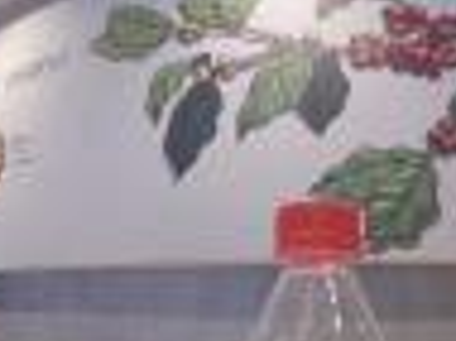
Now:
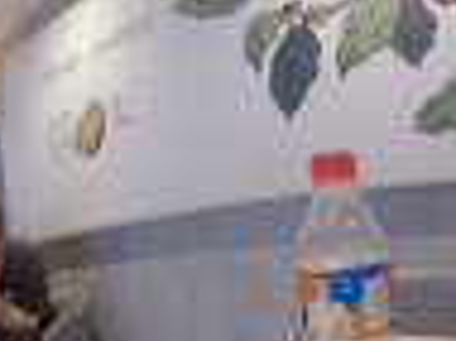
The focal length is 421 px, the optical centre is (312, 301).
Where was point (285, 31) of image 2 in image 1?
[190, 84]
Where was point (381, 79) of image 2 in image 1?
[281, 145]
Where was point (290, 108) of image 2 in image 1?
[180, 168]
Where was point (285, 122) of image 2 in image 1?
[173, 183]
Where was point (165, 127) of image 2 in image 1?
[57, 173]
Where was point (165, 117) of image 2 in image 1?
[59, 162]
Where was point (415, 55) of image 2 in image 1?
[320, 122]
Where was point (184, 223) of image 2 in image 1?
[62, 279]
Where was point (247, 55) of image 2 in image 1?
[147, 106]
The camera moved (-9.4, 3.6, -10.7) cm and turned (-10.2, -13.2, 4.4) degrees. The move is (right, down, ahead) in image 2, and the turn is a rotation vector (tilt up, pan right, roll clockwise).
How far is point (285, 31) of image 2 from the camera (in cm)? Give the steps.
Same point in image 1: (190, 84)
Lens distortion: too large to triangulate
Depth by eye ≈ 123.8 cm
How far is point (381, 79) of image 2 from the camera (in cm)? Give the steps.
Same point in image 1: (281, 145)
Lens distortion: too large to triangulate
Depth by eye ≈ 121.0 cm
